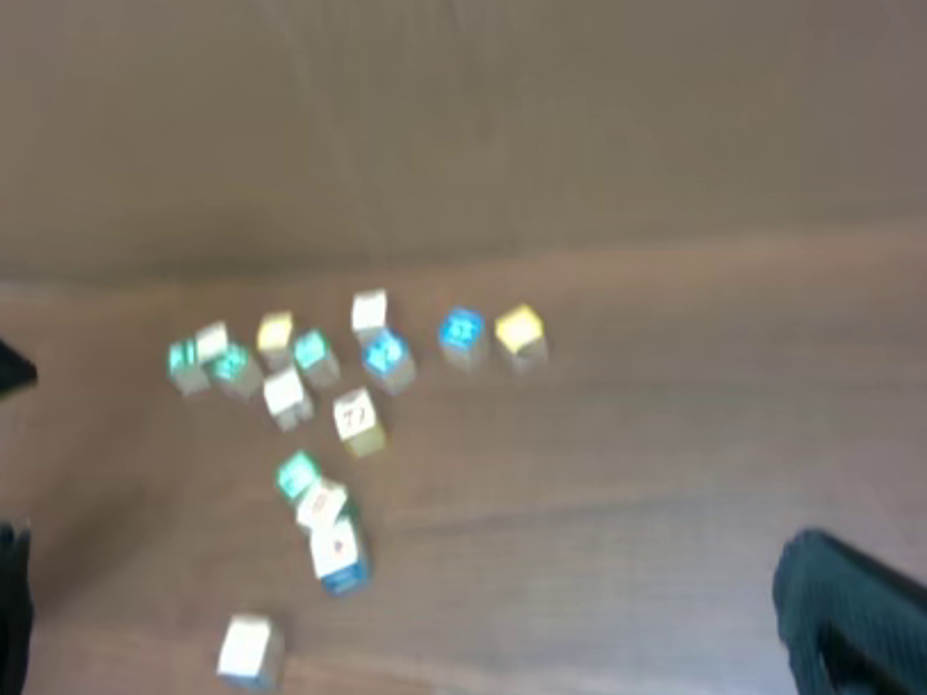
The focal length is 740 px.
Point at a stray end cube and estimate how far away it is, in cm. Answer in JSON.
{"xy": [251, 657], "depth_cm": 47.0}
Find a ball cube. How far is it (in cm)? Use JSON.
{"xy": [356, 420], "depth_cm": 58.1}
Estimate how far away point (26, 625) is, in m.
0.093
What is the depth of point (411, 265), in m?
0.735
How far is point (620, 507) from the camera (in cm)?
50.0
